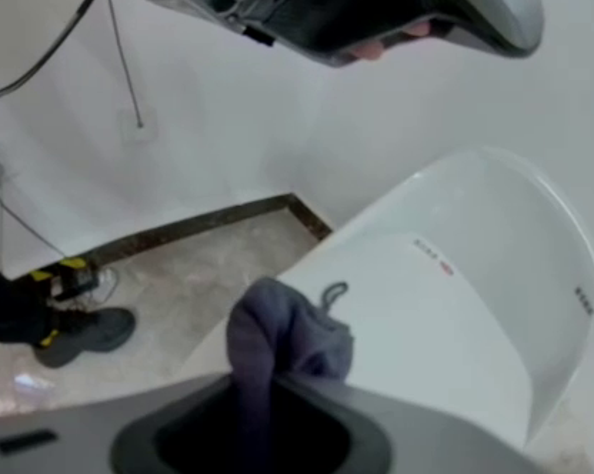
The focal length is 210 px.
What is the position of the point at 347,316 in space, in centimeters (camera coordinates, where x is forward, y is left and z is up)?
(17.3, -4.4, -6.5)

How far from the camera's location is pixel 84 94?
26.7 centimetres

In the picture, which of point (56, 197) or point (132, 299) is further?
point (132, 299)

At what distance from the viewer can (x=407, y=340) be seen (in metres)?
0.172

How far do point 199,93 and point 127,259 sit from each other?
53.0 centimetres

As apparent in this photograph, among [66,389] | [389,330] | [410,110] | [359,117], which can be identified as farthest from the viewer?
[359,117]

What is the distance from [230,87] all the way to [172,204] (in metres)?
0.370

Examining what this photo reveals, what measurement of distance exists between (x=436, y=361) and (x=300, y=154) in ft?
2.646

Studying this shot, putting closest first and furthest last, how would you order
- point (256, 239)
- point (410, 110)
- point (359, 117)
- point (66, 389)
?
point (66, 389)
point (410, 110)
point (359, 117)
point (256, 239)

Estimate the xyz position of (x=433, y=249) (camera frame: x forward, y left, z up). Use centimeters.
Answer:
(27.0, -17.9, -1.2)

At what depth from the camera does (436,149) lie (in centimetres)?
54.7

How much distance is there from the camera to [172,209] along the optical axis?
1.953 ft

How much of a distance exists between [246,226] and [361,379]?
0.746m

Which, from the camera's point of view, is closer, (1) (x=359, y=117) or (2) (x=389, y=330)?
(2) (x=389, y=330)

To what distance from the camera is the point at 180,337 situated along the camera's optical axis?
467 mm

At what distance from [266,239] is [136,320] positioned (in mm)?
530

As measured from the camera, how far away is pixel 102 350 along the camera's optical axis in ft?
1.129

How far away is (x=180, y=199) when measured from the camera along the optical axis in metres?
0.599

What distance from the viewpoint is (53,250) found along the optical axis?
35.8cm

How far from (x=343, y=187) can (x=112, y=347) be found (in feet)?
2.838

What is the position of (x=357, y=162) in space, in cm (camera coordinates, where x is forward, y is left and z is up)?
(71.7, -20.3, 24.8)

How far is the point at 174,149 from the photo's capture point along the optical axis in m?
0.493
